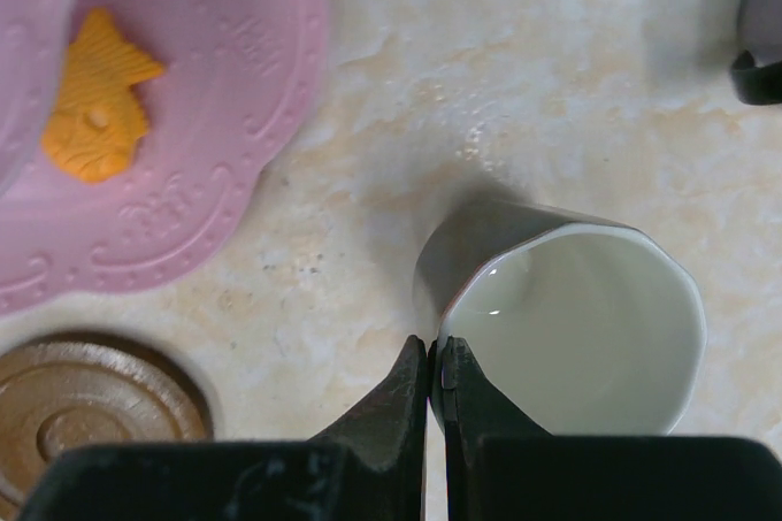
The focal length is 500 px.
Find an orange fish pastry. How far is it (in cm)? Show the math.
Location: (94, 131)
Opposite edges: (80, 180), (123, 38)
Span in pixels = √((123 - 80)² + (180 - 38)²) = 148 px
Actual span ≈ 5.7 cm
Depth = focal length × actual span / span in pixels = 500 × 5.7 / 148 = 19.3 cm
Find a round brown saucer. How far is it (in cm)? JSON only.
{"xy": [77, 390], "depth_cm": 22.6}
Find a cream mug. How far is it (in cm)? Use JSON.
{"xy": [565, 296], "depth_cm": 20.3}
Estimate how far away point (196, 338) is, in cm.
23.7
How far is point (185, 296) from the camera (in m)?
0.230
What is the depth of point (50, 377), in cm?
22.3
